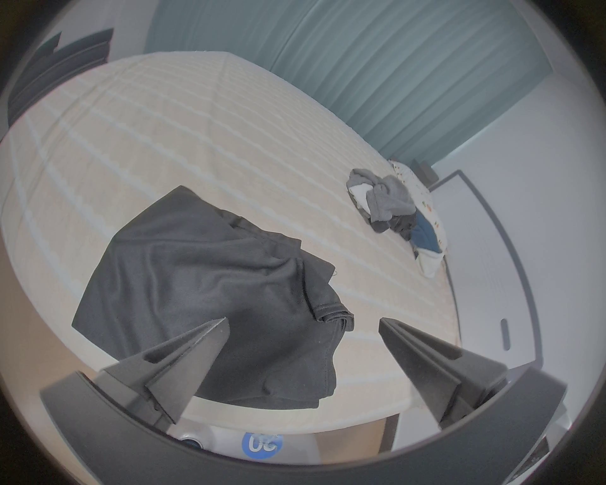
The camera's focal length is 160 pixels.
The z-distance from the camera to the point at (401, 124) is 1102 millimeters.
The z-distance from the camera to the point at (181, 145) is 222 millimeters.
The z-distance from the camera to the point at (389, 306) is 346 millimeters.
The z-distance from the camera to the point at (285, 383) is 156 millimeters.
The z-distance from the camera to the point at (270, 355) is 162 millimeters.
